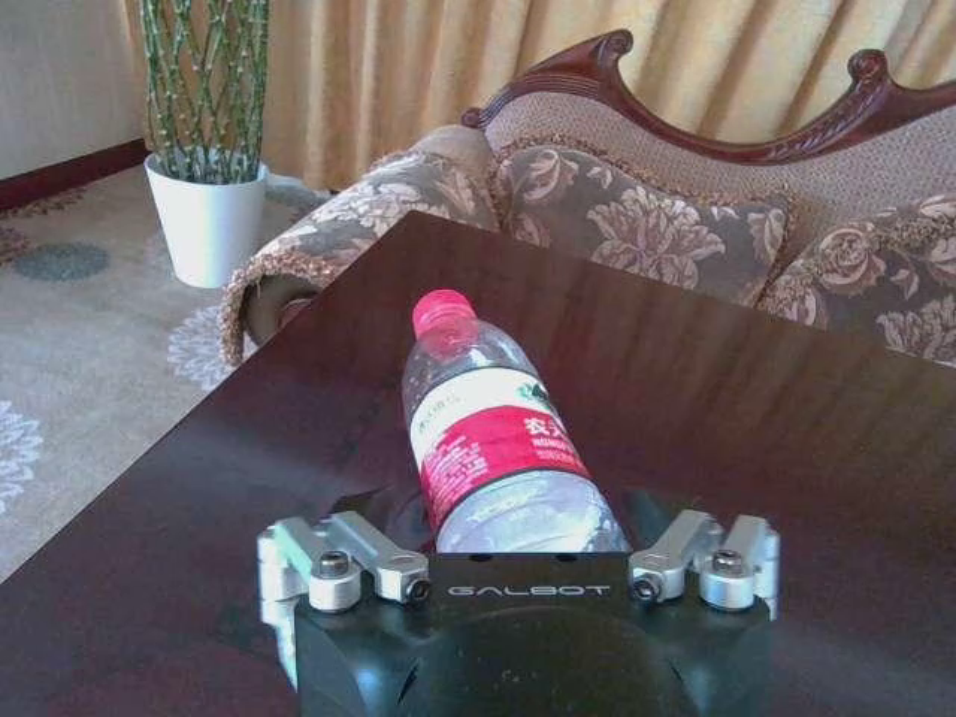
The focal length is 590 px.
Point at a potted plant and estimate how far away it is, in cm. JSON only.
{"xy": [206, 45], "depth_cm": 153.0}
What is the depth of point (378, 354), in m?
0.341
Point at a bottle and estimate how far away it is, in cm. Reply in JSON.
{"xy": [505, 486], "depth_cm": 19.3}
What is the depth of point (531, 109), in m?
1.485
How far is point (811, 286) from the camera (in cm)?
130.3
